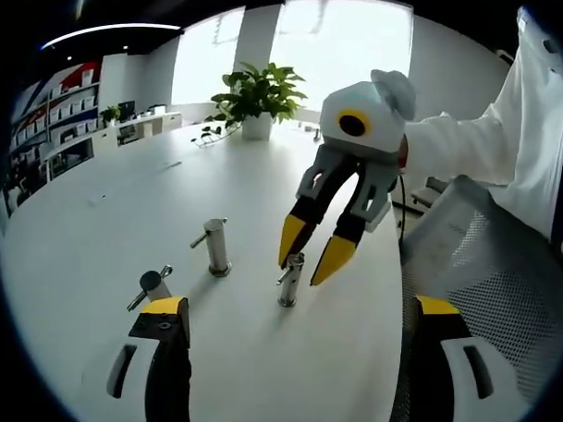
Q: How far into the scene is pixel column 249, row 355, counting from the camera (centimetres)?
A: 13.4 cm.
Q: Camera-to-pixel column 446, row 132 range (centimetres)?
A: 16.8 cm.
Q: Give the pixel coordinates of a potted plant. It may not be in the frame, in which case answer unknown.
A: column 258, row 95
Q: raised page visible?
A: No.
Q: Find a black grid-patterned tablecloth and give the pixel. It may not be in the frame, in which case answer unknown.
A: unknown
